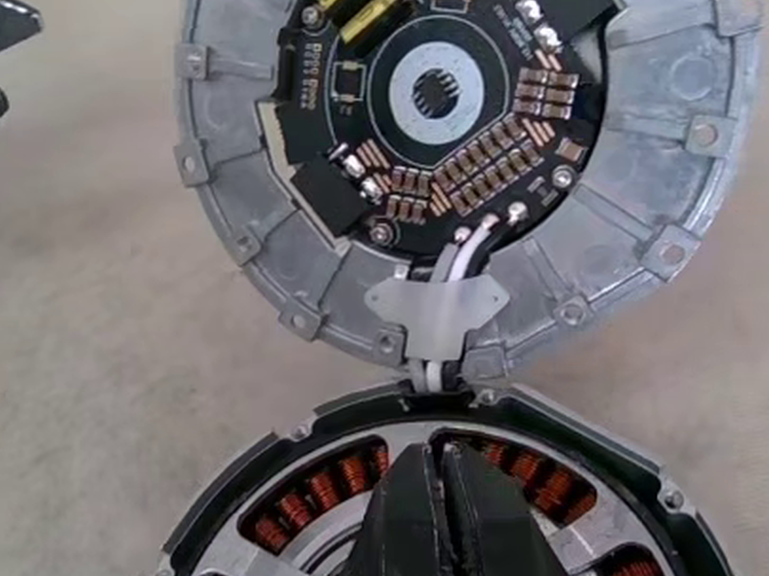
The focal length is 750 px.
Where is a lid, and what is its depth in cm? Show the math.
Position in the image: (466, 120)
Endpoints: (177, 148), (737, 148)
Size in pixels = 737 − 177 = 560 px
Real size ≈ 8.3 cm
Depth = focal length × real size ÷ size in pixels = 750 × 8.3 ÷ 560 = 11.1 cm
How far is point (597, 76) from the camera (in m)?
0.102
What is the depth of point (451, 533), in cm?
8.1
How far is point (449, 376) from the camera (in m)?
0.113
